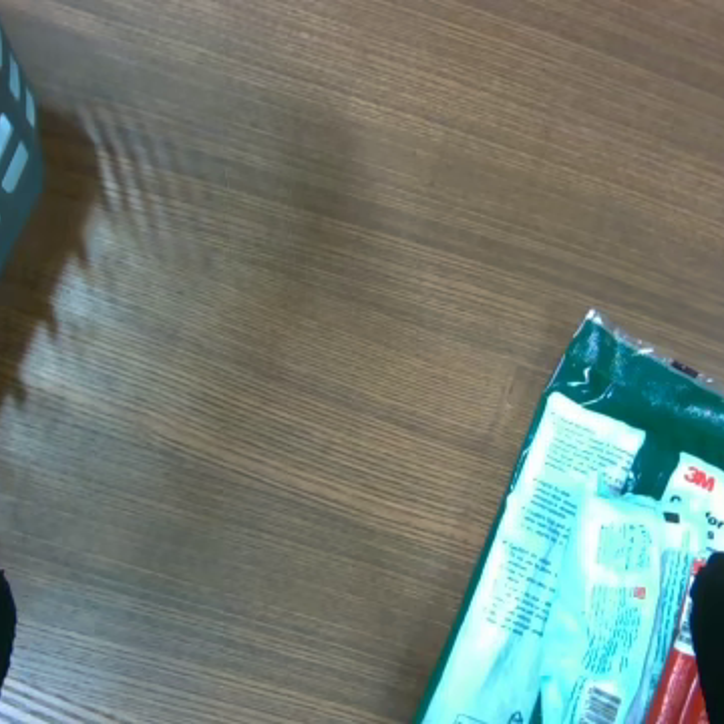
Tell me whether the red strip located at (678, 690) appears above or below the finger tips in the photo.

below

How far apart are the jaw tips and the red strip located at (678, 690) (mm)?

256

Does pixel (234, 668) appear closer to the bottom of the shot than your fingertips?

yes

